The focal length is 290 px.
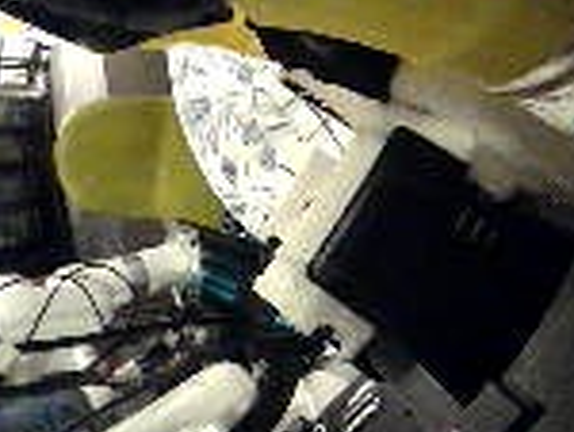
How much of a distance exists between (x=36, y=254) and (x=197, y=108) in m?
3.601

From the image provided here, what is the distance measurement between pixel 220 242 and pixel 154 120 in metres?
0.628

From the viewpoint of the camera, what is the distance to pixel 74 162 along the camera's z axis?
80.7cm

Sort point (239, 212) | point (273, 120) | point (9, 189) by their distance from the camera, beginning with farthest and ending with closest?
point (9, 189), point (239, 212), point (273, 120)

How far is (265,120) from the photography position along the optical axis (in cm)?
34.0

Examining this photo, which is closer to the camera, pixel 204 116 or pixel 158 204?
pixel 204 116

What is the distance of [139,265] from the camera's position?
54.7 centimetres

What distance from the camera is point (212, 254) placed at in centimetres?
62.8

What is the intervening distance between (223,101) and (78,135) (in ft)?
2.185

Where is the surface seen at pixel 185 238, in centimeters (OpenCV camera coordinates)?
(-23.4, 5.6, 65.0)

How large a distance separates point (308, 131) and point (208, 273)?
0.432 m

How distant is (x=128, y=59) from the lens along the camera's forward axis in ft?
6.372

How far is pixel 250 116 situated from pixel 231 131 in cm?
14.1

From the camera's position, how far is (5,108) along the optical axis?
2.278 meters

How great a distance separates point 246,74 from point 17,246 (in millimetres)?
3711

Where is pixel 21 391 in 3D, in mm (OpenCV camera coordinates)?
(-330, 242, 240)

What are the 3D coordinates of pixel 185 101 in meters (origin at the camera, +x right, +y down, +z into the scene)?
(-0.190, -0.223, 0.510)

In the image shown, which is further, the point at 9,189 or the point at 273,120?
the point at 9,189

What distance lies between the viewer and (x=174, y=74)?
51.6cm

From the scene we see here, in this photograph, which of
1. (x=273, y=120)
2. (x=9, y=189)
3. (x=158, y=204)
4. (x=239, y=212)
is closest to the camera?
(x=273, y=120)

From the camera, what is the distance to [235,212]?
48.5 centimetres

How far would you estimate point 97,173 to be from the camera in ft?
2.868
